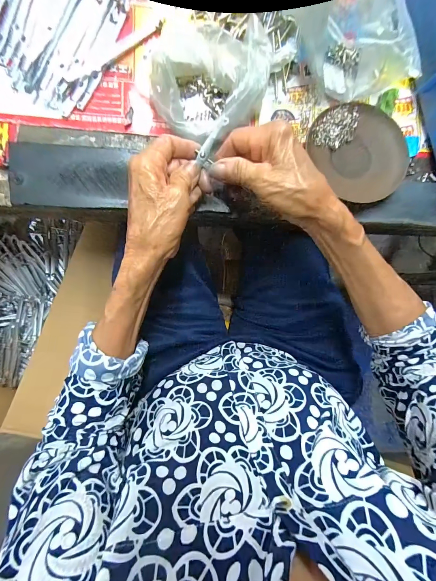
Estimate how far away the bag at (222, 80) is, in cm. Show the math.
Opposite edges: (181, 137), (291, 39)
Physical span ≈ 14.9 cm
Apparent span = √((291 − 181)² + (137 − 39)²) = 147 px
Focal length ≈ 270 px
Distance = focal length × physical span / apparent span = 270 × 14.9 / 147 = 27.4 cm
